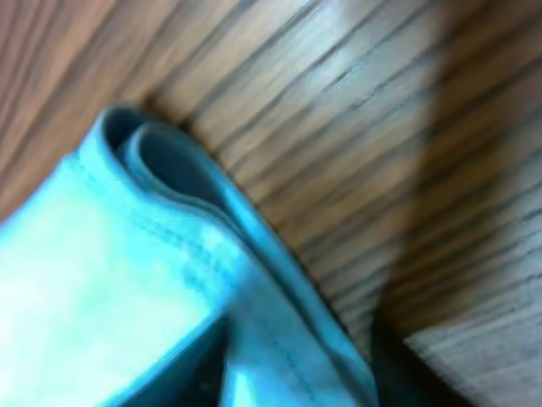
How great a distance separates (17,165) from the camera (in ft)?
0.365

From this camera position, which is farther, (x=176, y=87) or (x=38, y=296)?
(x=38, y=296)

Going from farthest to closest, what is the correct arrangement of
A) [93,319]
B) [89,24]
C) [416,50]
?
[93,319] > [89,24] > [416,50]

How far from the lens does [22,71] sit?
95 millimetres

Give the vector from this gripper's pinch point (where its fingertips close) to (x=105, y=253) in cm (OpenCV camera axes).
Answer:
(-5.0, -2.2, 0.3)

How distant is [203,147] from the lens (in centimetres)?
8.6

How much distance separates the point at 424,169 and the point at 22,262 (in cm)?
11.7

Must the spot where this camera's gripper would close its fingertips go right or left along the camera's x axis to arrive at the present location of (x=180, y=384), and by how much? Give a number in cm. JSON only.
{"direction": "left", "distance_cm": 2.2}

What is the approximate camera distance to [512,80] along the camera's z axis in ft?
0.194

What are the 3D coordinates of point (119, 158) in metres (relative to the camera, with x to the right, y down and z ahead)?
(-0.031, -0.009, 0.077)

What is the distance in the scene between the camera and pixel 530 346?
80 millimetres

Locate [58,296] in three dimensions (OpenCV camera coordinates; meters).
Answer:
(-0.064, 0.028, 0.116)

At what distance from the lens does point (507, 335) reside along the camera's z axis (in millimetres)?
81

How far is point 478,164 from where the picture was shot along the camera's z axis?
2.63 inches

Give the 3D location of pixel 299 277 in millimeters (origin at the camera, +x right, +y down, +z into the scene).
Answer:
(7, 18, 90)

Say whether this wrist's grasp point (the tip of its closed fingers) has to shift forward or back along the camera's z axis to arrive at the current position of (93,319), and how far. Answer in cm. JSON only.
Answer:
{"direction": "forward", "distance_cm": 2.0}

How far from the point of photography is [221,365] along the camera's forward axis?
90 mm

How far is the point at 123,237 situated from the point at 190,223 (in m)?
0.021

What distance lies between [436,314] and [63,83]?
0.106m

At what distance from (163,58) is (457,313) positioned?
8.8 centimetres

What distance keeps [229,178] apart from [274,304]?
3.2 centimetres

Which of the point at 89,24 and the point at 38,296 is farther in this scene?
the point at 38,296

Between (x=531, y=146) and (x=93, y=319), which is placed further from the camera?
(x=93, y=319)

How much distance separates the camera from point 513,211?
0.068 meters

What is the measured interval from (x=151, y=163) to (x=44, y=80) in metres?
0.041

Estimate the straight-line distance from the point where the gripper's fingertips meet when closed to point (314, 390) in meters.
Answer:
0.016

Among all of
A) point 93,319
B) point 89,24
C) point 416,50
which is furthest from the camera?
point 93,319
